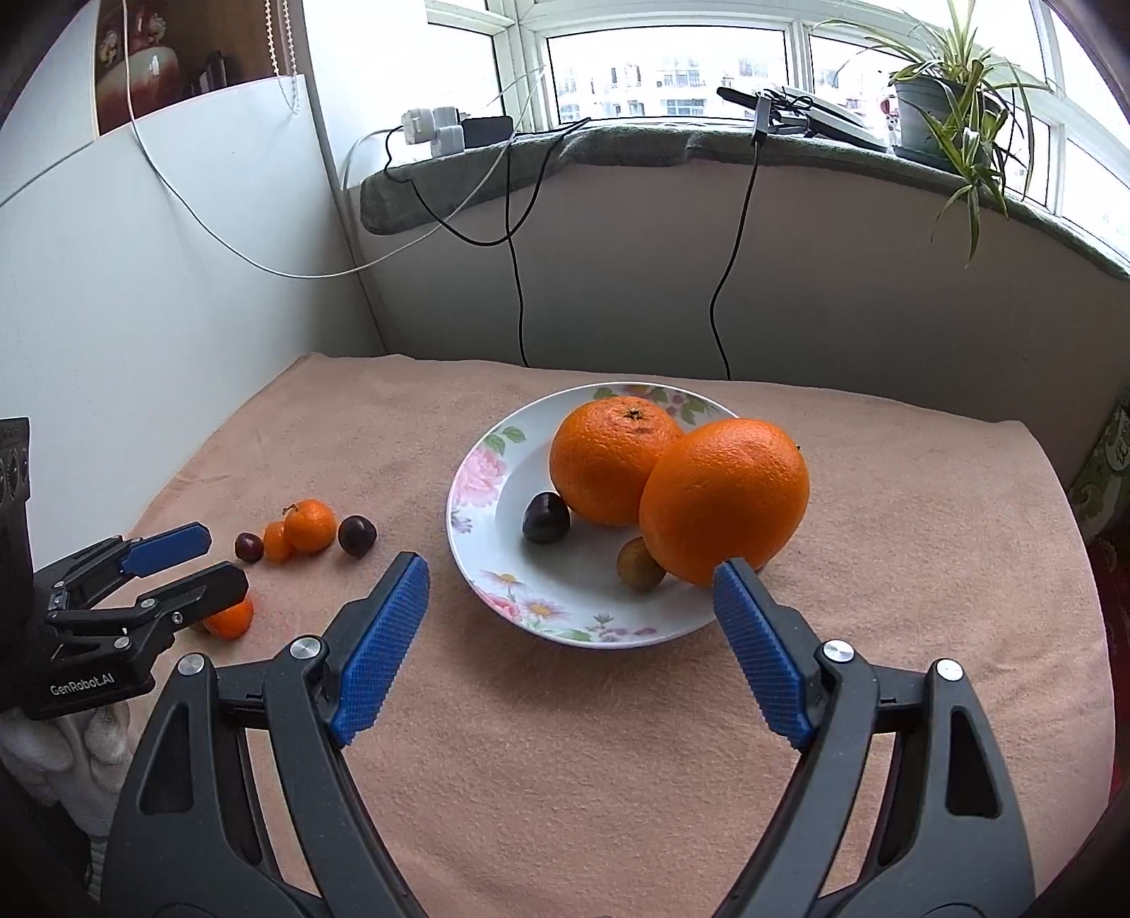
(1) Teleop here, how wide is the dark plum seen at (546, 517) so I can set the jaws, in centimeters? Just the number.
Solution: 2.5
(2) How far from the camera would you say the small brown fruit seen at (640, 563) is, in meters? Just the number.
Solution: 0.197
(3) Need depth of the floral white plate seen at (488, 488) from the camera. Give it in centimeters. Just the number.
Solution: 24.8
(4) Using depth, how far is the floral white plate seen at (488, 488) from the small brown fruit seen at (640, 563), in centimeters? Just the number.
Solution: 10.0
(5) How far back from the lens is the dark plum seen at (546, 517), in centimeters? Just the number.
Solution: 22.4
